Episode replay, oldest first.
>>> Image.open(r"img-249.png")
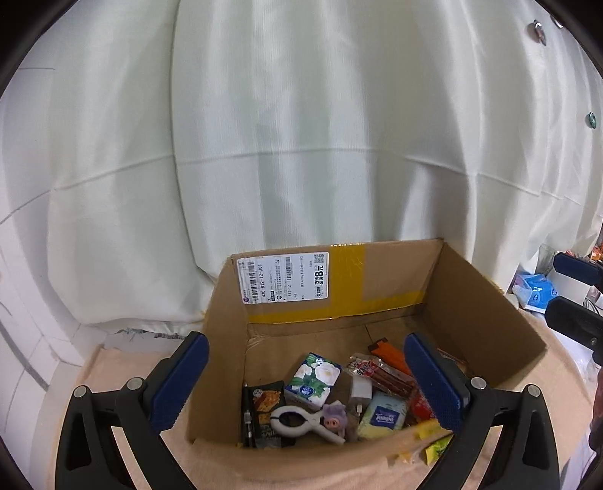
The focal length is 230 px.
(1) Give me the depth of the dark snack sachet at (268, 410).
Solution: It's roughly 23.6 cm from the lens.
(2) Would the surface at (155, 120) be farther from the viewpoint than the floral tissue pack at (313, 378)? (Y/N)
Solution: N
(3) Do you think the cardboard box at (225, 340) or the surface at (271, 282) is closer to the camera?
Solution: That would be the cardboard box at (225, 340).
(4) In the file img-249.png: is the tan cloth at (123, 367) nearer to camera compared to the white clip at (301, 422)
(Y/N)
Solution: N
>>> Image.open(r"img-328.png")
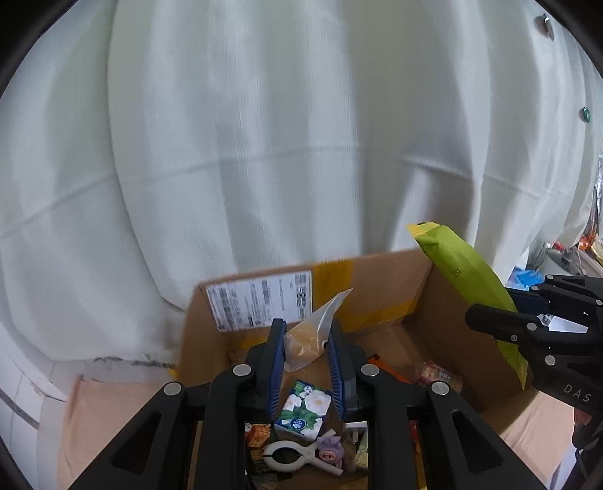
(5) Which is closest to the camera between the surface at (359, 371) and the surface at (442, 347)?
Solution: Looks like the surface at (359, 371).
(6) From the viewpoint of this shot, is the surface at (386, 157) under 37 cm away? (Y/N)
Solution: Y
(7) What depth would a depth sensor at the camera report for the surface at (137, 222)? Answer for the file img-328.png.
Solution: It's about 17.8 cm away.
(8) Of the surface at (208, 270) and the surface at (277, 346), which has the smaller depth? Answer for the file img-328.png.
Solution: Should be the surface at (277, 346).
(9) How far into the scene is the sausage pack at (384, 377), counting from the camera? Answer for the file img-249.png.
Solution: That's 25.9 cm.
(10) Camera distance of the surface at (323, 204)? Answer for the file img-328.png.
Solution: Depth: 28.7 cm.
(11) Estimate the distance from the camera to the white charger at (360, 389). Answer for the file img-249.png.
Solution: Looks like 24.0 cm.
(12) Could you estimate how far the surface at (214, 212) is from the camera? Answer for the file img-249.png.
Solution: 25.9 cm.
